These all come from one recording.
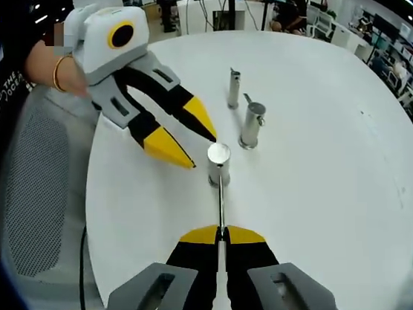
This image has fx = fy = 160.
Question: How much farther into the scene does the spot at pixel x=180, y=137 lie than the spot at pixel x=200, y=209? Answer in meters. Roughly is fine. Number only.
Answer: 0.05

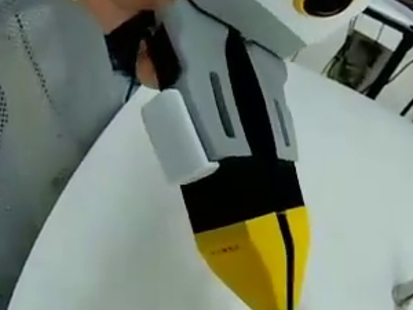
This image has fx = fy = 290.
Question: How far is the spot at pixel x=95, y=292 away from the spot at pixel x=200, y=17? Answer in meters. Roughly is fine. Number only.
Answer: 0.17

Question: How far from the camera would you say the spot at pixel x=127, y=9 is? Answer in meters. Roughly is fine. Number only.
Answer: 0.13

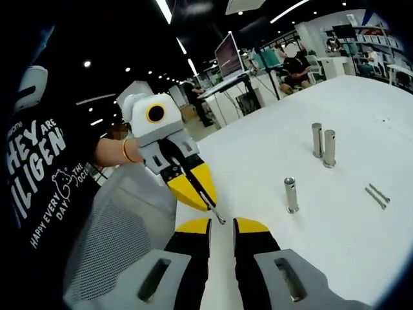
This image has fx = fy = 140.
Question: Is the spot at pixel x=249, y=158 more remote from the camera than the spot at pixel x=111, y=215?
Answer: Yes

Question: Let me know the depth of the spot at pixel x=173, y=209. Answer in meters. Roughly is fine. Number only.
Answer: 0.34

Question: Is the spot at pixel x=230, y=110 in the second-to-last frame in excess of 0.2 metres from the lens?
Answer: No

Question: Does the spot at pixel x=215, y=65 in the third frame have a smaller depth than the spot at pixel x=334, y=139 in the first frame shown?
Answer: No

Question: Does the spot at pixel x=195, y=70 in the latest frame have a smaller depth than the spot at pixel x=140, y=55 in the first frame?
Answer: No

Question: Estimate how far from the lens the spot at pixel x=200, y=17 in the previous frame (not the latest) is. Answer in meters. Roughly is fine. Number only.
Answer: 0.11

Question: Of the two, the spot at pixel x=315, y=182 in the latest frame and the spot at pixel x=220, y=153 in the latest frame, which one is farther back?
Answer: spot at pixel x=220, y=153 in the latest frame

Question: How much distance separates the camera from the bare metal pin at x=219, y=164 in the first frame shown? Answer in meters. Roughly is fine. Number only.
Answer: 0.13

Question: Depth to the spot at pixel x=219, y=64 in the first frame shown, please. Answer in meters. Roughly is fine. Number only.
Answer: 0.31

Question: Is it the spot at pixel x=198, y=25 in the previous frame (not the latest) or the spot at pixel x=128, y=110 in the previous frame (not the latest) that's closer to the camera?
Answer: spot at pixel x=198, y=25 in the previous frame (not the latest)

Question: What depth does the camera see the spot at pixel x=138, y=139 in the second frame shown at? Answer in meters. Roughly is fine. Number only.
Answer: 0.28

